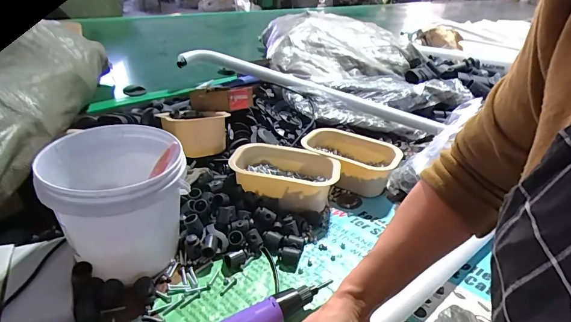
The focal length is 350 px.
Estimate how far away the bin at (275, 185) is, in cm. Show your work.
Edge pixels: (228, 160), (330, 191)
True span ≈ 20.6 cm
Span in the image = √((330 - 228)² + (191 - 160)²) = 107 px
Distance from the camera = focal length · true span / span in the image = 350 · 20.6 / 107 = 67.4 cm
